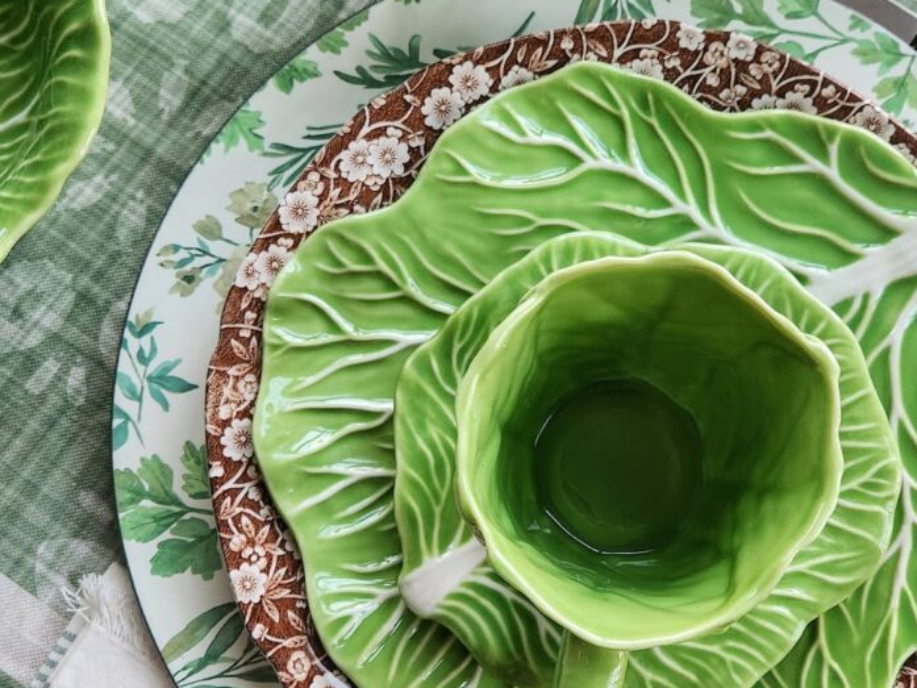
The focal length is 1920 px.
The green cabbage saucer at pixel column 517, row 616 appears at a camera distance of 21.5 in.
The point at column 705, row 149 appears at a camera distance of 22.1 in.
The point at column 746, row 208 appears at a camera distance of 22.1 in.
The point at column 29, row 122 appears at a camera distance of 20.3 in.
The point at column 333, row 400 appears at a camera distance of 22.1 in.
